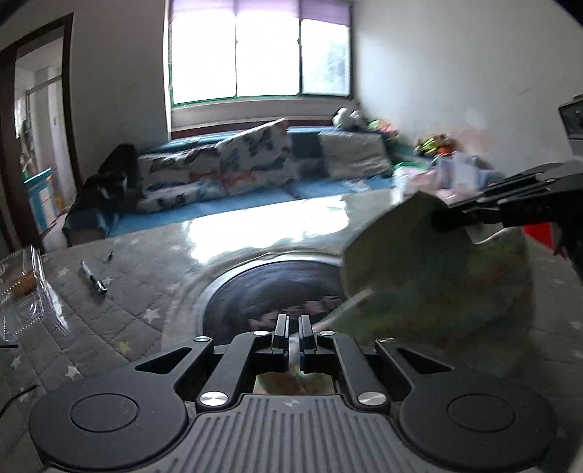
Q1. Work out how far the spot at [238, 125] is from the camera's viewpoint. (Unit: metres) Roughly is fine.
A1. 2.2 m

Q2. From the camera, how far is the spot at [313, 78] in metres? Roughly is fine.
A2. 2.6 m

Q3. How far from the spot at [106, 345] is the spot at [395, 138] in metres? Roughly is fine.
A3. 2.6 m

Q4. Report the depth value at the spot at [316, 86]. (Unit: metres) Roughly is fine.
A4. 2.6 m

Q5. Where along the depth axis is the spot at [306, 304], counting from the camera in metres? Roughly is fine.
A5. 0.3 m

Q6. What distance is the spot at [261, 37] from the camera at in metres? Roughly is fine.
A6. 2.2 m

Q7. the depth at the spot at [395, 138] in metres? Roughly is fine.
A7. 2.3 m

Q8. How long would a straight line from the spot at [261, 37] to the spot at [306, 304] be in metres? Roughly is fine.
A8. 3.0 m

